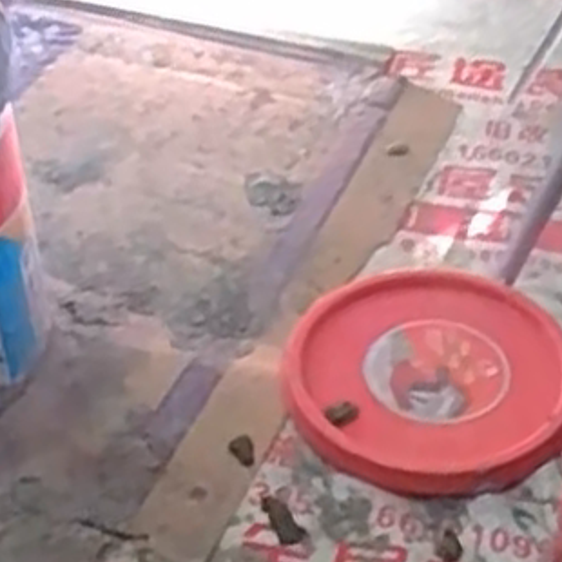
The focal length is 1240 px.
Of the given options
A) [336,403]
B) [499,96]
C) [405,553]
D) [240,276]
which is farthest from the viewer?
[499,96]

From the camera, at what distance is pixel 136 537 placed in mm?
997

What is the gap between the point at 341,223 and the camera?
121.7 cm

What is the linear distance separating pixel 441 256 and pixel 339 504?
0.29 metres

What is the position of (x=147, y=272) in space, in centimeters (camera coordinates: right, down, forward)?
(-12.8, -0.8, 120.0)

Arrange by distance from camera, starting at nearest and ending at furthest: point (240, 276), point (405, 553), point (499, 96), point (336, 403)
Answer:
point (405, 553) < point (336, 403) < point (240, 276) < point (499, 96)

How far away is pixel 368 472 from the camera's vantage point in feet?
3.36

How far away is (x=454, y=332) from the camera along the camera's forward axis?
1.11 m

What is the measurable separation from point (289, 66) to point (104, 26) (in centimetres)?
22.7

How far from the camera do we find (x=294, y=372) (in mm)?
1092

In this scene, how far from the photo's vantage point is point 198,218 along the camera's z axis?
1.25m

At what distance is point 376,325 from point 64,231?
0.35m

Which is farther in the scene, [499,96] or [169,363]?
[499,96]

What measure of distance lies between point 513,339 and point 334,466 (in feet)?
0.69

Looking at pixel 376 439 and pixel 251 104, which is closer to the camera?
pixel 376 439

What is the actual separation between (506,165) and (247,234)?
283mm

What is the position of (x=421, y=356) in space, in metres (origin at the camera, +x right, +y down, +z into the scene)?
(0.125, 0.067, 1.103)

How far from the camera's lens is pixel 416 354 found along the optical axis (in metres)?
1.10

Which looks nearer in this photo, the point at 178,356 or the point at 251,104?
the point at 178,356

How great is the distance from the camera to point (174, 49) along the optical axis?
56.01 inches

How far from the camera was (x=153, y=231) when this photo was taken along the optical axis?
1.25m

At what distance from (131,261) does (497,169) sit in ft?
1.27

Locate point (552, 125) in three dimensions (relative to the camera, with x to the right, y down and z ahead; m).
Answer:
(0.293, -0.167, 1.318)
